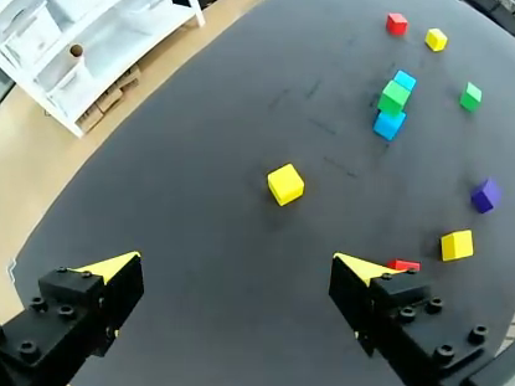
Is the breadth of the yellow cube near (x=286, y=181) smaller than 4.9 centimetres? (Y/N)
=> Y
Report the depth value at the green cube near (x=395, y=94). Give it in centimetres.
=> Approximately 26.4 centimetres
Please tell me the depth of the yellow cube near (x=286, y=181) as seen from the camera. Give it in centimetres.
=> Approximately 27.7 centimetres
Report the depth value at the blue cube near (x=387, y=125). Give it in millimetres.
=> Approximately 286 millimetres
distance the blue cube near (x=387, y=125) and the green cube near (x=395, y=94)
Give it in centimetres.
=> Approximately 4.2 centimetres
